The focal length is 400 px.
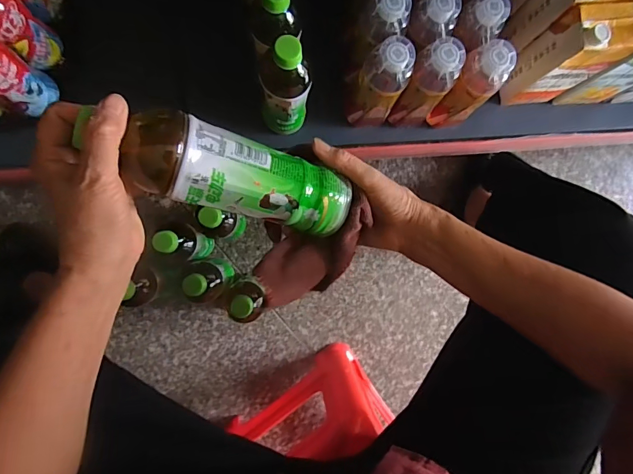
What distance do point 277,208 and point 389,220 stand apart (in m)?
0.105

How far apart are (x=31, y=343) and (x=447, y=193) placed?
0.769 meters

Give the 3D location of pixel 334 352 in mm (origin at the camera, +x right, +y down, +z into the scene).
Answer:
(36, 227, 776)

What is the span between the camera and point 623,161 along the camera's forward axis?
2.950ft

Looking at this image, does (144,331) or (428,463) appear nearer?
(428,463)

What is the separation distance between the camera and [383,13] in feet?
1.649

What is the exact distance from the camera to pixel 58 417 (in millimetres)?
279

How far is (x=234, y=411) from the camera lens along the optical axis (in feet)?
2.575

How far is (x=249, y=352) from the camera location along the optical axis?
792mm

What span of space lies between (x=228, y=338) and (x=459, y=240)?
56.1 centimetres

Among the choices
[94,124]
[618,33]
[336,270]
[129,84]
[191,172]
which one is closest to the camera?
[94,124]

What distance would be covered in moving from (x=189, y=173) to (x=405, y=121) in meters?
0.475

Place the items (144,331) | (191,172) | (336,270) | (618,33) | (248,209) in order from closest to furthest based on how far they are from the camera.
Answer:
(191,172)
(248,209)
(336,270)
(618,33)
(144,331)

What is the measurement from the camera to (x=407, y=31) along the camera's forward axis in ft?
1.795

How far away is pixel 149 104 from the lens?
641 millimetres

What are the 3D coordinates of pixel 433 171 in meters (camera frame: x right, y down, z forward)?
(0.251, -0.140, 0.840)

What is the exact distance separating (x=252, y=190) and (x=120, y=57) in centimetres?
46.9

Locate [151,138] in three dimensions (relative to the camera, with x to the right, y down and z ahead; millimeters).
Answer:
(-115, -69, 284)

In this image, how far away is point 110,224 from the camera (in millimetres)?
271

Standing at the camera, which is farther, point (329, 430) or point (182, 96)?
point (182, 96)

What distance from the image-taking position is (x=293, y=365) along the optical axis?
797 millimetres

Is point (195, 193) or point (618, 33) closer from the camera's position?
point (195, 193)

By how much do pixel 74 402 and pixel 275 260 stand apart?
7.02 inches
